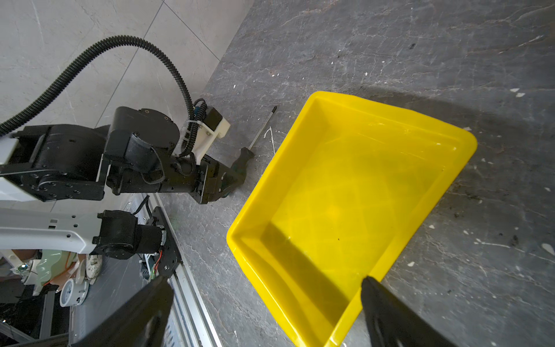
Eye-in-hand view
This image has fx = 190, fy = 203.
A string stretched from the surface at (83, 185) to the surface at (81, 48) would measure 458 millimetres.
The image puts the surface at (81, 48) at a depth of 481 millimetres.
The surface at (83, 185) has a depth from the camera of 234 millimetres.
Of the surface at (151, 222) and the surface at (150, 236), the one nearer the lens is the surface at (150, 236).
